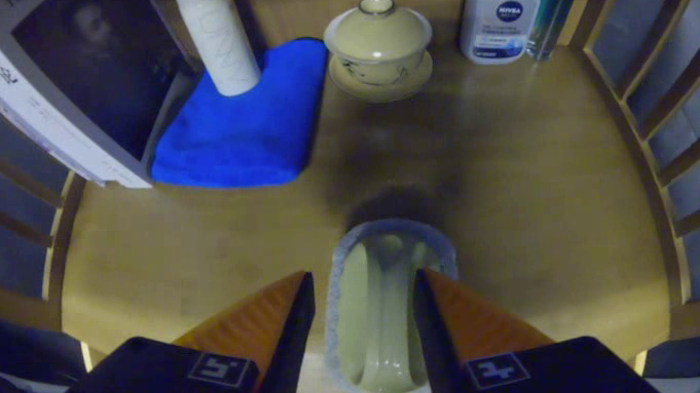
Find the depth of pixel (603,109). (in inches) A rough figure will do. 9 inches
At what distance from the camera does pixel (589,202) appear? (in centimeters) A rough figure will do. 20 centimeters
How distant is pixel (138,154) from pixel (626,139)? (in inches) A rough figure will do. 17 inches
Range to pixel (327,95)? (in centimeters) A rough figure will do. 27 centimeters
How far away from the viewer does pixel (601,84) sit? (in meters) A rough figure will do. 0.23 meters
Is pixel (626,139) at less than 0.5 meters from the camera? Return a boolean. true
